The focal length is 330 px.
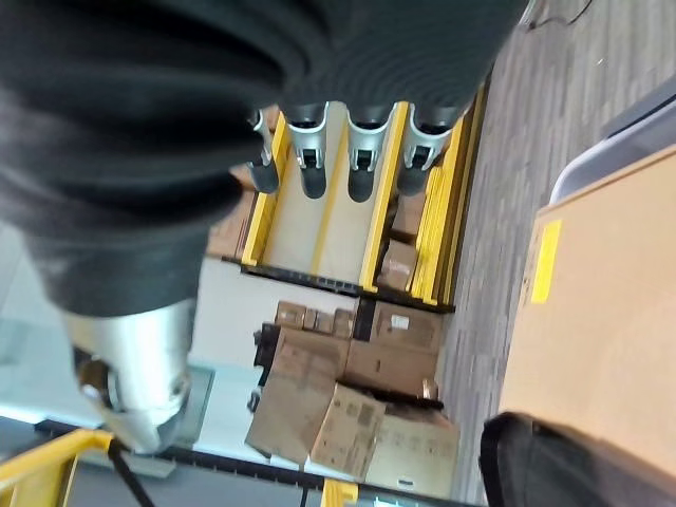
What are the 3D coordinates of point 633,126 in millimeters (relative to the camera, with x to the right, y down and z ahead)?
(337, -155, 356)

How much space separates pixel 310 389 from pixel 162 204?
5.101ft

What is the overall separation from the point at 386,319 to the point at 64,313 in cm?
192.5

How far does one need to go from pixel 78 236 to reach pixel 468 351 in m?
1.814

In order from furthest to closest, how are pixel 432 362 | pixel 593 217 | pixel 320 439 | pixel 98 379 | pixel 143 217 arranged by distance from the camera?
pixel 432 362, pixel 320 439, pixel 593 217, pixel 98 379, pixel 143 217

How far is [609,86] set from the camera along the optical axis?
106.2cm

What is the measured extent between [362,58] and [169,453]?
3.180ft

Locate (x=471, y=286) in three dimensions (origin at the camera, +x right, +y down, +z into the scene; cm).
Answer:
(79.9, 9.2, 177.1)

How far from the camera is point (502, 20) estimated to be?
0.064 m

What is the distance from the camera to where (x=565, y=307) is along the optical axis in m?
0.375

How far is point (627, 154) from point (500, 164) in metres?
1.539

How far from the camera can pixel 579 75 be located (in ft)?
4.031

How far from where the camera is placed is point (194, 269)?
8.4 cm

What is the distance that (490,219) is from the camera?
5.634 ft

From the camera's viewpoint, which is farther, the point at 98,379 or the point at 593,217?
the point at 593,217

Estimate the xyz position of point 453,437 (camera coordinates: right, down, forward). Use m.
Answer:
(0.609, 0.773, 1.535)

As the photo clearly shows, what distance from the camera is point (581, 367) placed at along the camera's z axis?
33.0 centimetres

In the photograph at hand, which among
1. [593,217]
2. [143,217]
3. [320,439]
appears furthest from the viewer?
[320,439]

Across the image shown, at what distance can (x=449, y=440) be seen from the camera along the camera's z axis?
4.961ft

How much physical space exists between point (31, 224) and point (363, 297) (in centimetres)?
192.4

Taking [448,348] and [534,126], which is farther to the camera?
[448,348]

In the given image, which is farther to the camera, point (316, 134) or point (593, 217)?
point (593, 217)

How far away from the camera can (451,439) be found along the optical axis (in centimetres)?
151.5
